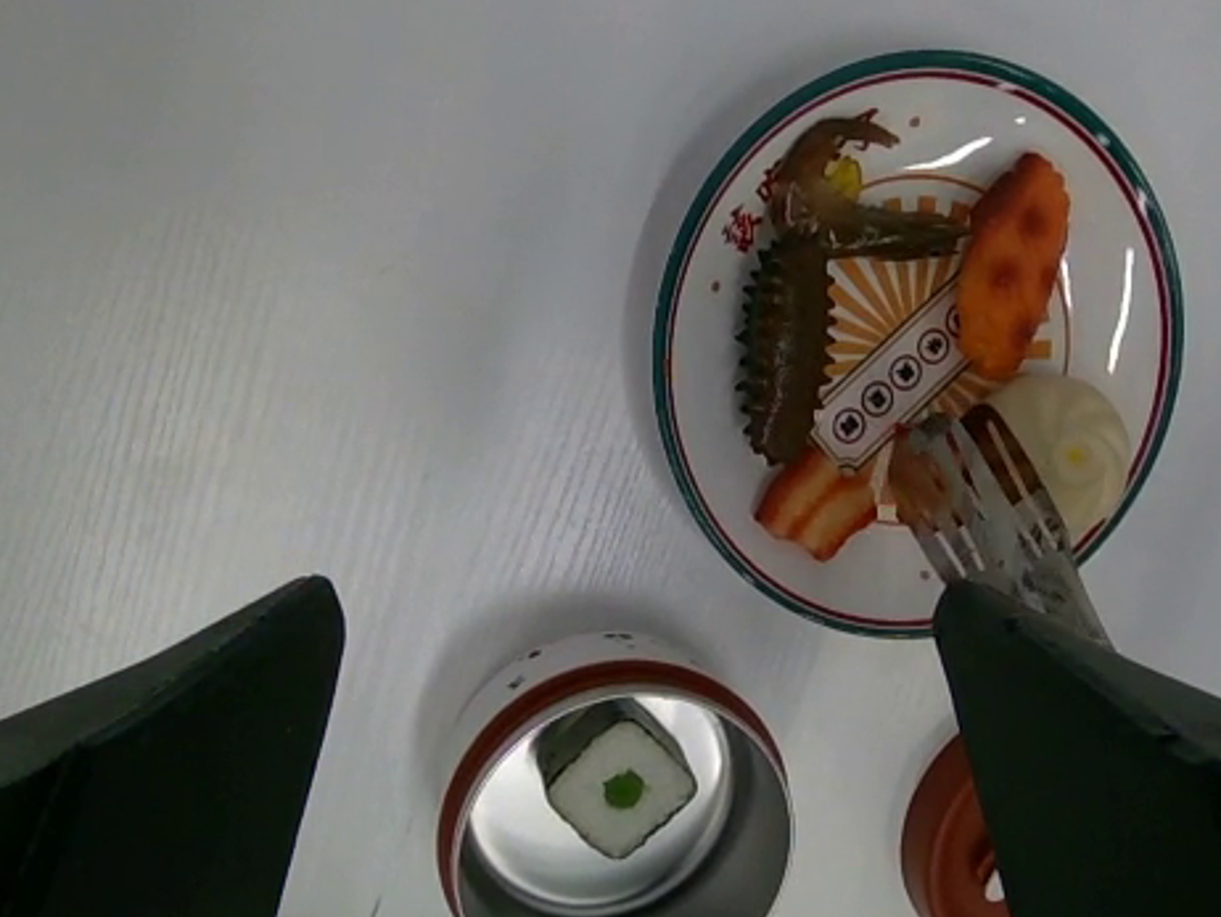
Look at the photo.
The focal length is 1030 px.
<question>Camera distance of the bacon strip?
A) 35 centimeters B) 16 centimeters C) 77 centimeters D) 8 centimeters</question>
<answer>A</answer>
<question>Depth reading at the plate?
A) 33 centimeters B) 18 centimeters</question>
<answer>A</answer>
<question>i need the depth for the white bun
A) 71 centimeters B) 145 centimeters C) 296 centimeters D) 35 centimeters</question>
<answer>D</answer>
<question>What is the length of the white bun at its widest or tallest, whichever is longer?
A) 4 centimeters B) 5 centimeters C) 12 centimeters D) 8 centimeters</question>
<answer>B</answer>
